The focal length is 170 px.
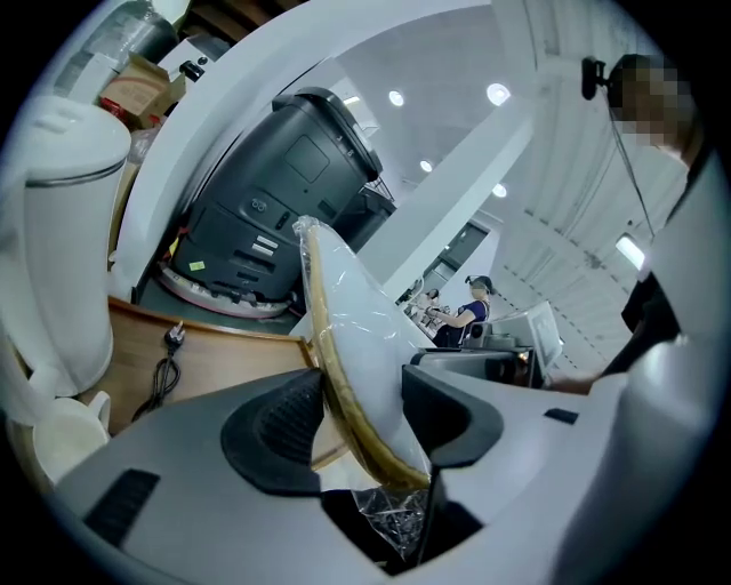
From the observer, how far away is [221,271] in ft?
1.96

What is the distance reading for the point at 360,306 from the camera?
11.1 cm

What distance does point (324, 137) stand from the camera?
20.55 inches

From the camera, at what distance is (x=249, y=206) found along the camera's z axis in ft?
1.75

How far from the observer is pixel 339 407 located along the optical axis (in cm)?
8.5

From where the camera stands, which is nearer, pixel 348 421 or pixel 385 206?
pixel 348 421

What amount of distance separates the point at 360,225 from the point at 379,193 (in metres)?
0.26

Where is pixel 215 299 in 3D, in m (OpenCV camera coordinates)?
(-0.648, 0.055, 0.614)

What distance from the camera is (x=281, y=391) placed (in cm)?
6.1

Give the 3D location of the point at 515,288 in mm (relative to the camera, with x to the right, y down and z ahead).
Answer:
(3777, 28, 3467)

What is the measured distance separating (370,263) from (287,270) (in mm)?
416

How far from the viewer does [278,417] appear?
0.05m

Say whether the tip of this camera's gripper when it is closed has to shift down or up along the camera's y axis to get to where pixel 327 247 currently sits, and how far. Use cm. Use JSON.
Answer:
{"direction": "up", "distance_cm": 8.2}

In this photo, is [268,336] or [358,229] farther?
[358,229]

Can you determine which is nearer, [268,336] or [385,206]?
[268,336]

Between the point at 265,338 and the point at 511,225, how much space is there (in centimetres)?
317.3

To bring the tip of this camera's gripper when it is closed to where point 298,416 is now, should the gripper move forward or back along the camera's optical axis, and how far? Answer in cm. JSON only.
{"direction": "back", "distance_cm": 4.4}

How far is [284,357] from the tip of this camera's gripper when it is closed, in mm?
338

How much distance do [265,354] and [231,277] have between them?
0.51 m

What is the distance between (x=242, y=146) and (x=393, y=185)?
600.1 cm

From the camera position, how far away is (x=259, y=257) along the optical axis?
0.68 m

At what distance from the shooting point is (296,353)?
40.0 centimetres

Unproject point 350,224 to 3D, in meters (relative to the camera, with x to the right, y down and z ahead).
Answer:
(-0.092, -0.423, 1.115)

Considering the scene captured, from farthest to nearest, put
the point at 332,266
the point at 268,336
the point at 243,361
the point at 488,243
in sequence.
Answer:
the point at 488,243
the point at 268,336
the point at 243,361
the point at 332,266

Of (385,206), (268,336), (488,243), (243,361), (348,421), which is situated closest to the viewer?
(348,421)

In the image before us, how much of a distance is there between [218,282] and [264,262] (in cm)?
22.3

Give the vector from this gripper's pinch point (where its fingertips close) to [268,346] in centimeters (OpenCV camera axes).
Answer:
(-22.3, 8.2, 24.1)
